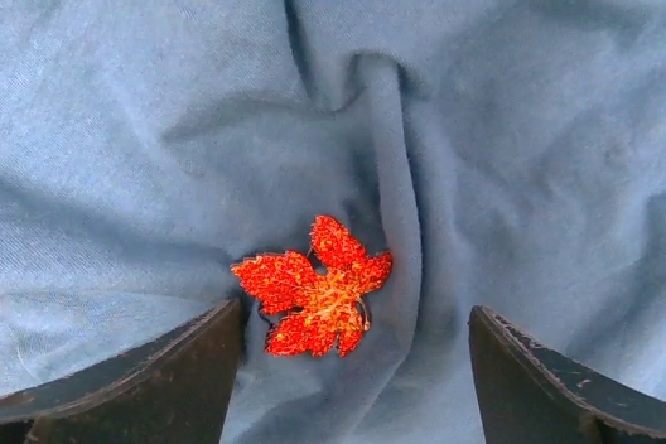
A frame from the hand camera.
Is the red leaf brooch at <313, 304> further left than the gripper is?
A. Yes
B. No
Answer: A
